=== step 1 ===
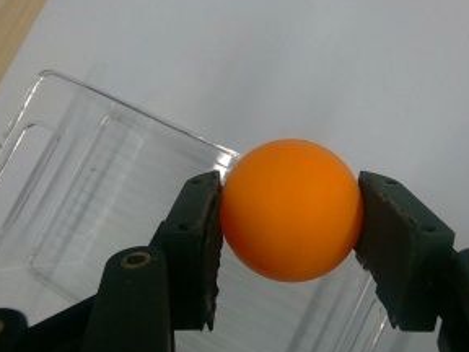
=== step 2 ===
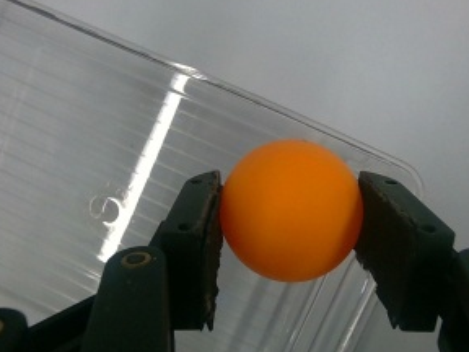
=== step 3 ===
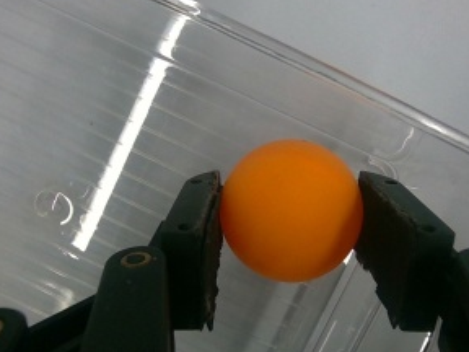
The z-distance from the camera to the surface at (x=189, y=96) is 15.6 cm.
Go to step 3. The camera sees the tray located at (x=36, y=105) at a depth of 16.3 cm.
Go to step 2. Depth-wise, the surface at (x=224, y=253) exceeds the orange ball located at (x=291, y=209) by 12.7 cm.
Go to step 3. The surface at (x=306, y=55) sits 15.0 cm from the camera.
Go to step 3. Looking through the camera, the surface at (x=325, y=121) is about 15.2 cm away.
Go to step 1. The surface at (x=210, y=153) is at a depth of 29.1 cm.
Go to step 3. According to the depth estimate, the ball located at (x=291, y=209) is 8.5 cm from the camera.
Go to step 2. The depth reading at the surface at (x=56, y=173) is 21.5 cm.
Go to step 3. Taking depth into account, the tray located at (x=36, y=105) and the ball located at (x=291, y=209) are 13.4 cm apart.
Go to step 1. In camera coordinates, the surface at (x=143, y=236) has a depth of 29.3 cm.
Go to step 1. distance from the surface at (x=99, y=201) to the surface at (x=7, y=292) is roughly 11.5 cm
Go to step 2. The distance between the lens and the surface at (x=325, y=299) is 19.6 cm.
